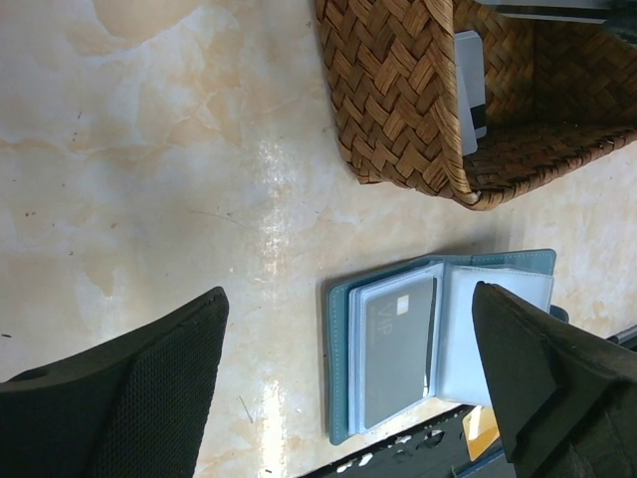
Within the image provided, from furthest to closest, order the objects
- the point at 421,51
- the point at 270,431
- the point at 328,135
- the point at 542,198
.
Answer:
the point at 542,198, the point at 270,431, the point at 328,135, the point at 421,51

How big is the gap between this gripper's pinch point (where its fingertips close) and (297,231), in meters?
0.07

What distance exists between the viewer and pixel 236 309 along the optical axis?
0.21m

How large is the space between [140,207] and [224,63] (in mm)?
66

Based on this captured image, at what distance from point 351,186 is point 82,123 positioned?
0.388 ft

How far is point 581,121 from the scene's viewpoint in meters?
0.25

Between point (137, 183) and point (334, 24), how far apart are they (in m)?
0.10

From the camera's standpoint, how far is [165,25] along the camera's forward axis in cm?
16.1

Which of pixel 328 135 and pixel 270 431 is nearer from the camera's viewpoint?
pixel 328 135

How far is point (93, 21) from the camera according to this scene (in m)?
0.15

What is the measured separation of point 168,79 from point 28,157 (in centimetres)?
5.5

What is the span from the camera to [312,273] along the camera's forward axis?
0.22 m

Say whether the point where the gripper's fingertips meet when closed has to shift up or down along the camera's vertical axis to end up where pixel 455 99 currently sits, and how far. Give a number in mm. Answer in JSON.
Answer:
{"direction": "up", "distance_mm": 67}

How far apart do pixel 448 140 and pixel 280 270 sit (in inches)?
4.08

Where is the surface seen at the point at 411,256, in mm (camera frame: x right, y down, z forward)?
(56, 10, 253)

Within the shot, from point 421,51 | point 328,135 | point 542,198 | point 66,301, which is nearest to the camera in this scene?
point 421,51

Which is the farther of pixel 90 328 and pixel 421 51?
pixel 90 328

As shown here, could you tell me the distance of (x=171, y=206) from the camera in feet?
0.59

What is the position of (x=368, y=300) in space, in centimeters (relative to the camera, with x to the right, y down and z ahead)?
(2.7, 3.2, 22.6)

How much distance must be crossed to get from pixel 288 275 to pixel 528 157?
0.421 ft

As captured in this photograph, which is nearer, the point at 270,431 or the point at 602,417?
the point at 602,417

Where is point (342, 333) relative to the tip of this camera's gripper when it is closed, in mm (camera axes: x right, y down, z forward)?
(0, 31, 83)

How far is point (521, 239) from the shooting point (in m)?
0.30

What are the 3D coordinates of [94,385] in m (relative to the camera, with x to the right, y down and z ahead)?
(-0.036, 0.024, 0.073)

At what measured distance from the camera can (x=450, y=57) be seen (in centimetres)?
13.9

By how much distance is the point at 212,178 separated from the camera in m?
0.18

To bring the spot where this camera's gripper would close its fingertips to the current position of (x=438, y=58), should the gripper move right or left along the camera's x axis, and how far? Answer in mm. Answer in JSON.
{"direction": "right", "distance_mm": 27}
